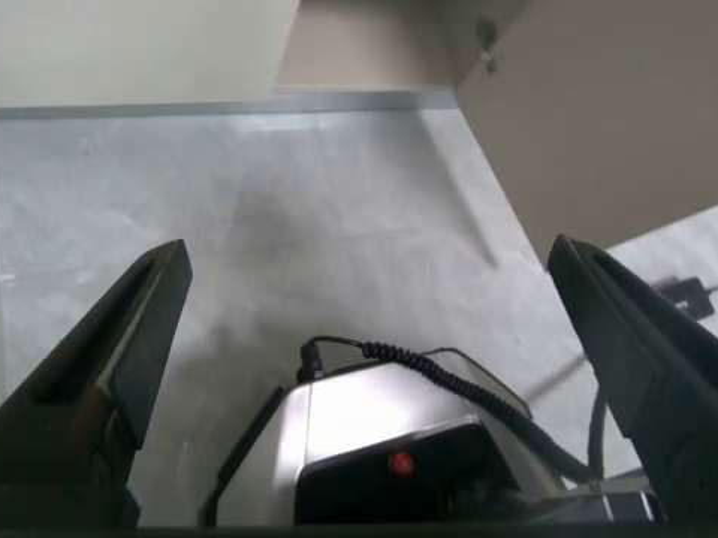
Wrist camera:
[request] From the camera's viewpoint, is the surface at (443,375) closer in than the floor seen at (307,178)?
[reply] yes
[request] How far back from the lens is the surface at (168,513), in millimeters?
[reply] The camera is separated from the surface at (168,513) by 716 millimeters.
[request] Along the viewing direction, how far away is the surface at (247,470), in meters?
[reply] From the lens, the surface at (247,470) is about 0.54 meters away.
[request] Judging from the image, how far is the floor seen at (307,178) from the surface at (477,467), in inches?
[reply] The distance of the floor seen at (307,178) from the surface at (477,467) is about 23 inches.
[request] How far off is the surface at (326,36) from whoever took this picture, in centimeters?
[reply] Looking through the camera, the surface at (326,36) is about 85 centimeters away.
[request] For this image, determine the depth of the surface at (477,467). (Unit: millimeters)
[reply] The camera is separated from the surface at (477,467) by 599 millimeters.
